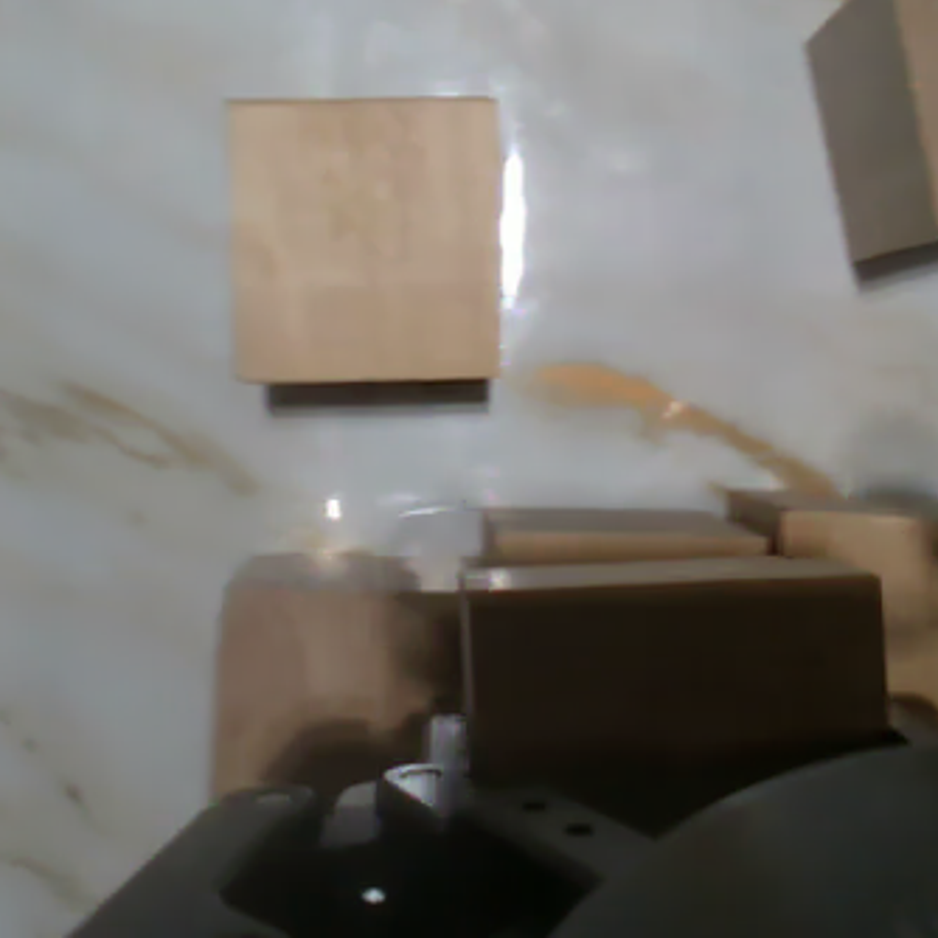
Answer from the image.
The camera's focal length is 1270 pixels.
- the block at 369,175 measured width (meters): 0.06
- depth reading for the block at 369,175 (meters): 0.27
